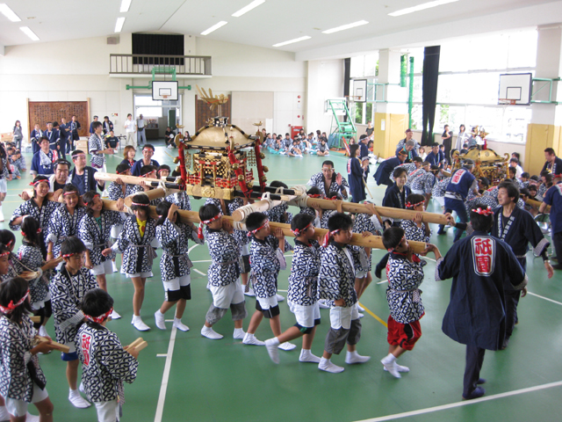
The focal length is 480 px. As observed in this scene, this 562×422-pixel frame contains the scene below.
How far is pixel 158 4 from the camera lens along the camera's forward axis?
59.1 ft

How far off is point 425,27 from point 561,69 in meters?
5.44

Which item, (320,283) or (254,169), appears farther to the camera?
(254,169)

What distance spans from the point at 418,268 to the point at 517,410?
5.02ft

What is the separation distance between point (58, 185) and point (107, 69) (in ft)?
71.3

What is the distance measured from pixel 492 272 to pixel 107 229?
175 inches

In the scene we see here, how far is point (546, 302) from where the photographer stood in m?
6.88

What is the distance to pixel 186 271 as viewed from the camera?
5629 mm

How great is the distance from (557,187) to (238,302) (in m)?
5.65

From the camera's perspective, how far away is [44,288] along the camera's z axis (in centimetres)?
514

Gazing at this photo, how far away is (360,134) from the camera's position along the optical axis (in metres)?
27.8

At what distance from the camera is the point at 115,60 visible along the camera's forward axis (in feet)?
85.3

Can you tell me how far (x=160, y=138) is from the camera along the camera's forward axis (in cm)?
3130

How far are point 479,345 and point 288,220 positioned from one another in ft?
10.2

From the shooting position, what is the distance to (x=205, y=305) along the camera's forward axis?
6629 millimetres

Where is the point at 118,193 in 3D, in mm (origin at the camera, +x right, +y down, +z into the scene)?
(-2567, -270, 7609)

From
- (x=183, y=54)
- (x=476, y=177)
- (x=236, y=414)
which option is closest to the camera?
(x=236, y=414)

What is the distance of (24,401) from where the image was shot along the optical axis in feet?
11.6

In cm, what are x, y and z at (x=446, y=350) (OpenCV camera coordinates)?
(189, 159, 550)

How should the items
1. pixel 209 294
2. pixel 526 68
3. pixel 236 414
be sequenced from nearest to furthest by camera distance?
1. pixel 236 414
2. pixel 209 294
3. pixel 526 68

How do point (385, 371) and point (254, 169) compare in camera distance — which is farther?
point (254, 169)

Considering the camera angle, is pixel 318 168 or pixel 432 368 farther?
pixel 318 168

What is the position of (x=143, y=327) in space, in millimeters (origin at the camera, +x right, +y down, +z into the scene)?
(-1661, 1406, 5836)
